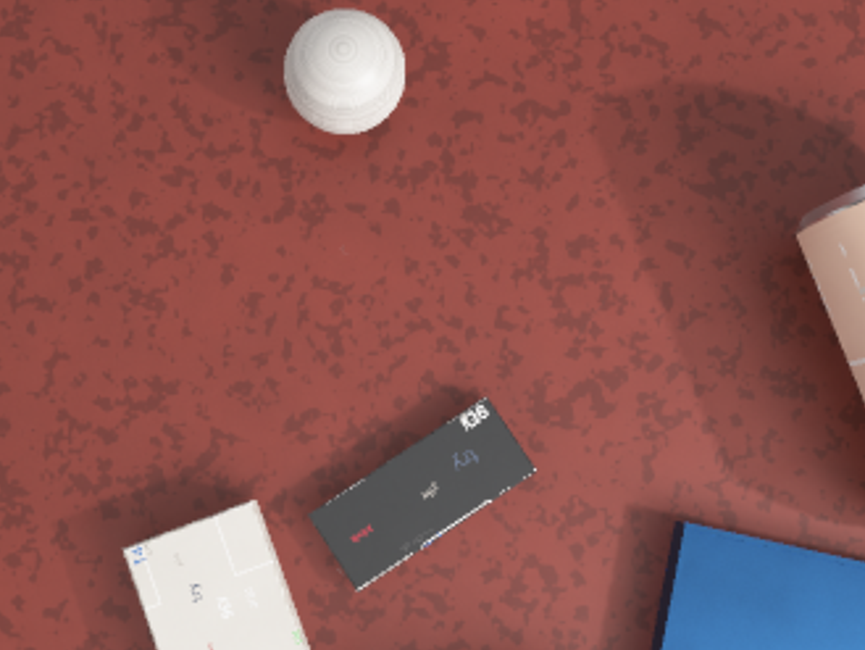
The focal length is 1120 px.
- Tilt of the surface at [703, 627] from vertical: 90°
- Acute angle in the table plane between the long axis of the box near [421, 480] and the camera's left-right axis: 34°
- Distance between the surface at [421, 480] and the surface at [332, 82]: 13.8cm
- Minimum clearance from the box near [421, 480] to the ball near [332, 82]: 10.2cm
